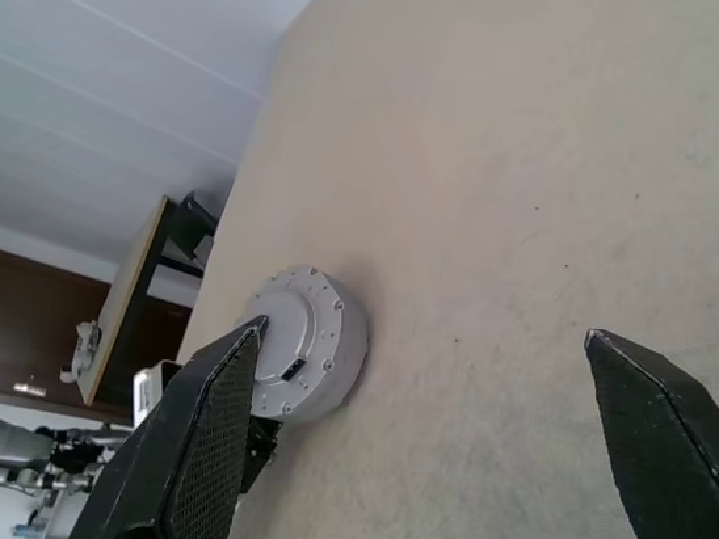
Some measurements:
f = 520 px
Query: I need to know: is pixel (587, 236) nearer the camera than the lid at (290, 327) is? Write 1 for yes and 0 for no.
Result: 1
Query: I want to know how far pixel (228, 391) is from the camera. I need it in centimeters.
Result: 8.7 cm
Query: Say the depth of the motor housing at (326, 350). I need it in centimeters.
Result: 27.8 cm
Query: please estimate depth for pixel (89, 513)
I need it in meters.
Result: 0.063 m
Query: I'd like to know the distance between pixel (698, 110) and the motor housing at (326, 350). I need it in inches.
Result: 7.7 in
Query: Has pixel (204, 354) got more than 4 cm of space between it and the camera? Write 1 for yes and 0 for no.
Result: 1
